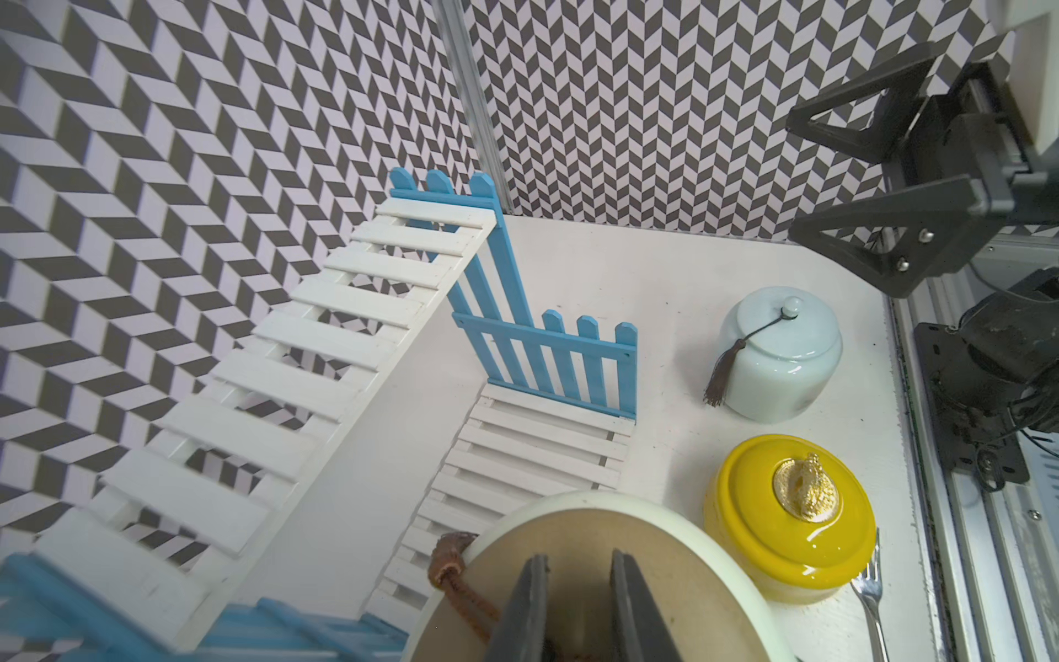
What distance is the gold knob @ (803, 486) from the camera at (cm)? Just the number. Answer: 29.7
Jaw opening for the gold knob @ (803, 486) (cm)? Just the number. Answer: 4.3
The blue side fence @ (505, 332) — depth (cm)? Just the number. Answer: 41.5
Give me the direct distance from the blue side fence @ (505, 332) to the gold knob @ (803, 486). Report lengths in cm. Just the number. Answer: 30.4
